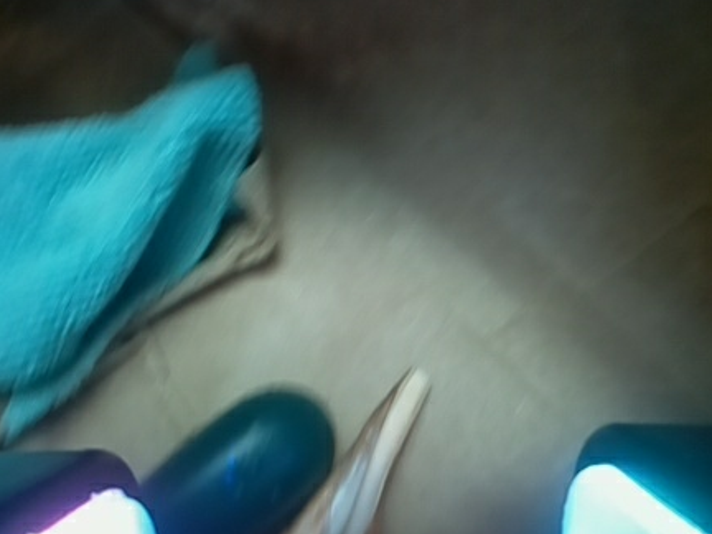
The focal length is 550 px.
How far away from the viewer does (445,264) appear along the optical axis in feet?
0.414

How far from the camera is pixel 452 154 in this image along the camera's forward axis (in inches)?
4.89

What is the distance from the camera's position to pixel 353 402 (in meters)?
0.120

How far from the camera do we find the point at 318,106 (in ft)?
0.453

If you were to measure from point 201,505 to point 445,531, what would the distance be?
0.050 m

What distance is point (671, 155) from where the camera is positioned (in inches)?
3.77

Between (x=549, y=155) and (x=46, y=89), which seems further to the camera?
(x=46, y=89)

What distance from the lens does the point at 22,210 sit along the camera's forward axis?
101mm

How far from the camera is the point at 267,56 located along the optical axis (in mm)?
141

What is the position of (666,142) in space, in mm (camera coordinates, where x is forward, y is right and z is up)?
(95, 54, 22)

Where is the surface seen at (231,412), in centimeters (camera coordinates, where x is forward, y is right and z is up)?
(10.9, -2.5, -3.0)

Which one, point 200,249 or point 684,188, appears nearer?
point 684,188

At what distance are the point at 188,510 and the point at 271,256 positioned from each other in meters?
0.060

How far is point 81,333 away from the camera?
105 mm

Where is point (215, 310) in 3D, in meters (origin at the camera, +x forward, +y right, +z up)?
(0.127, -0.033, -0.010)

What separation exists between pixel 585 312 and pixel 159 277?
0.092m

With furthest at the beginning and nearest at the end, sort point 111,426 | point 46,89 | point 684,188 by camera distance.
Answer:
point 46,89 > point 111,426 > point 684,188

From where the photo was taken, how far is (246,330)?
4.95 inches

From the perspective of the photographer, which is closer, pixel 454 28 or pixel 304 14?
pixel 454 28

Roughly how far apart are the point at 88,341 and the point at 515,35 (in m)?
0.104

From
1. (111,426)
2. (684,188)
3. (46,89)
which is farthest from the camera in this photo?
(46,89)

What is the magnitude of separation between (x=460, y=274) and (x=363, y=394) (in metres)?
0.035

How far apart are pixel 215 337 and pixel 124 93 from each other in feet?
0.246
